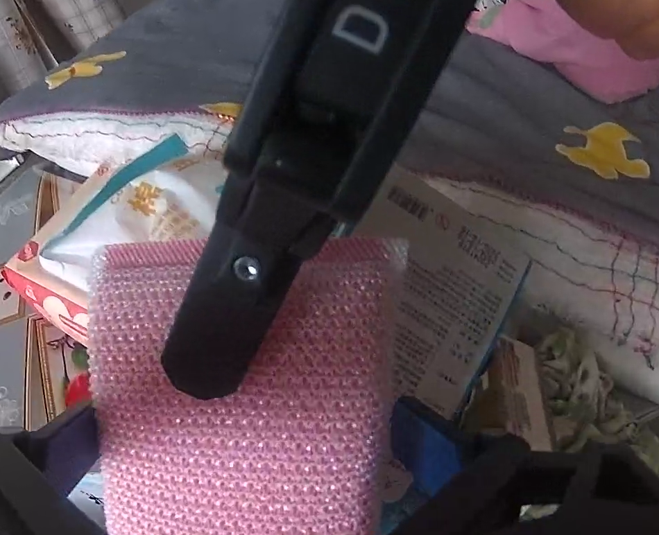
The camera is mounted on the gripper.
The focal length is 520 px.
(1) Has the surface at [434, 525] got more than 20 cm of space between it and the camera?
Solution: no
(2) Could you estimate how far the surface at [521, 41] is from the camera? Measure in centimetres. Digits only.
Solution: 41.1
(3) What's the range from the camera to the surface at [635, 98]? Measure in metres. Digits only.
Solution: 0.353
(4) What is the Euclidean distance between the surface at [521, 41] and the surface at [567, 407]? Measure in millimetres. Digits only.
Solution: 344
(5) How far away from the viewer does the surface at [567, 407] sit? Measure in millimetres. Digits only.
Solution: 193
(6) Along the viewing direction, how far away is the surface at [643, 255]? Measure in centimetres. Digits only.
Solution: 22.1
